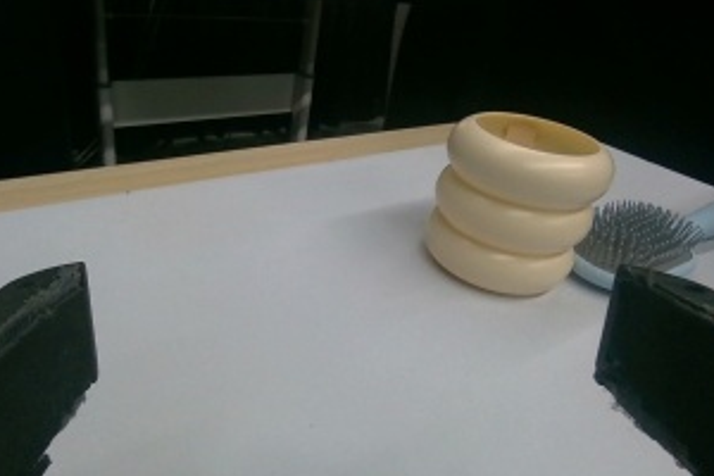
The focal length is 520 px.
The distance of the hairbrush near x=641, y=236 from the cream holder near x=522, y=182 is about 149 mm.
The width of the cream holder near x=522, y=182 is 96 mm.
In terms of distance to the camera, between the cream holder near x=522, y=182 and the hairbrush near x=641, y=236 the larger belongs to the hairbrush.
